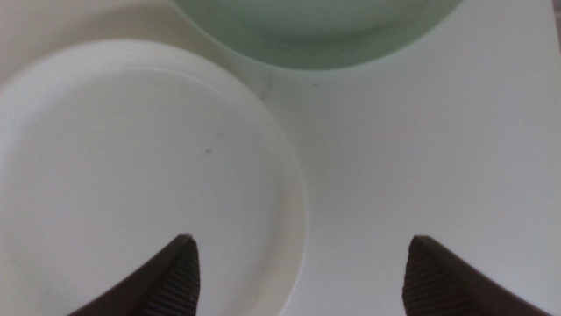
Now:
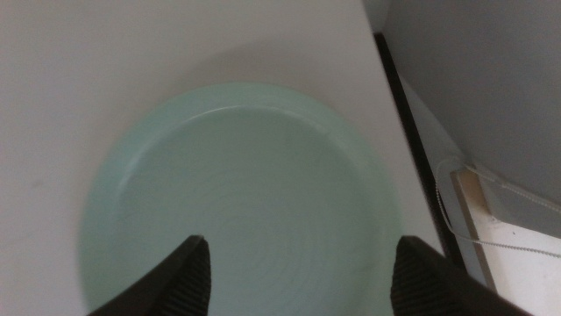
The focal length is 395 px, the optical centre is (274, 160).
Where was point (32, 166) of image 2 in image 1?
out of view
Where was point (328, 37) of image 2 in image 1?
out of view
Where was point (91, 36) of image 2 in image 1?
out of view
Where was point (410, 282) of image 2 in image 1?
on the gripper
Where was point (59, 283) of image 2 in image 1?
out of view
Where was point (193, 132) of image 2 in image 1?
out of view
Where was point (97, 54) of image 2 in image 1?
out of view
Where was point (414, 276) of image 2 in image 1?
on the gripper
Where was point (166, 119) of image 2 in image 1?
out of view
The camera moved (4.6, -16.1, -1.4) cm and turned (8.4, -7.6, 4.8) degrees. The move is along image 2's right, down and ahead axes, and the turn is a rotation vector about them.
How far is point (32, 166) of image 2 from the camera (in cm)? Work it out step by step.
In image 1: out of view, so can't triangulate
Depth: about 25.7 cm
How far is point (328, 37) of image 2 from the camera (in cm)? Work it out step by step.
In image 1: out of view, so can't triangulate
Depth: about 23.8 cm
